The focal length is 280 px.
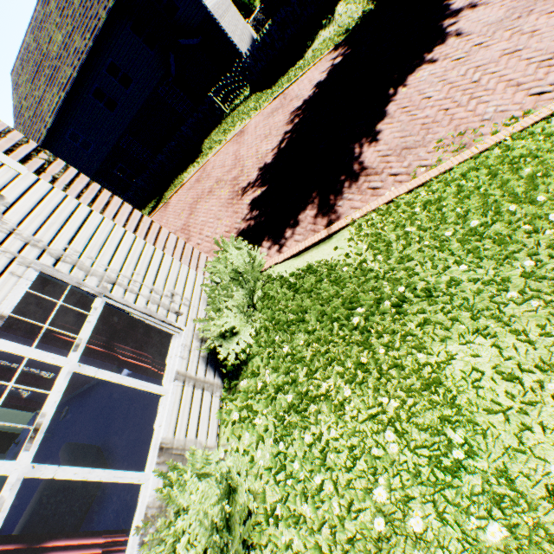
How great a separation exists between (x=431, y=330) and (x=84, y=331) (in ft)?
13.1

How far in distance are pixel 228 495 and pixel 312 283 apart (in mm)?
2862

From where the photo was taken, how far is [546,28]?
4887 mm

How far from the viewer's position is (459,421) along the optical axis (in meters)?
2.51

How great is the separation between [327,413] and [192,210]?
10.2m

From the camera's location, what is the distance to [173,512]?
9.03 feet

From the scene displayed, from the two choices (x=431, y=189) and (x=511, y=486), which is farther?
(x=431, y=189)

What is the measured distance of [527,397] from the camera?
7.83 feet

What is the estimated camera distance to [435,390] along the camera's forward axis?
108 inches

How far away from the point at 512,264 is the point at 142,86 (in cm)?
2221

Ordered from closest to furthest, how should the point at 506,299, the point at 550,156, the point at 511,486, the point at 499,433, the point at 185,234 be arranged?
the point at 511,486, the point at 499,433, the point at 506,299, the point at 550,156, the point at 185,234

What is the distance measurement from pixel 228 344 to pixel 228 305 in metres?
0.65

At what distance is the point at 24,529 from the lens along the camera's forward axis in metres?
4.41

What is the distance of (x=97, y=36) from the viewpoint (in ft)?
51.9

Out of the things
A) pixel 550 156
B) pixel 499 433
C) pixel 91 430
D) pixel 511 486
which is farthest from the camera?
pixel 91 430

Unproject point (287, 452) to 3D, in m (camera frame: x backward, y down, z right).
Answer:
(-3.06, 1.94, 0.12)

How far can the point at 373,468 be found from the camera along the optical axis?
237cm

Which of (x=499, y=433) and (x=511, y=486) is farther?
(x=499, y=433)

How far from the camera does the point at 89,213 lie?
395 cm

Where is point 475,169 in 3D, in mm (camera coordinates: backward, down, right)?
(-4078, -1587, 2925)

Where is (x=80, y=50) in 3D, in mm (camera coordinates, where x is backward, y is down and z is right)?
(-16703, -13650, -11875)

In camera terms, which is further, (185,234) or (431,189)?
(185,234)

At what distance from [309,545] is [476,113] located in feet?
21.1
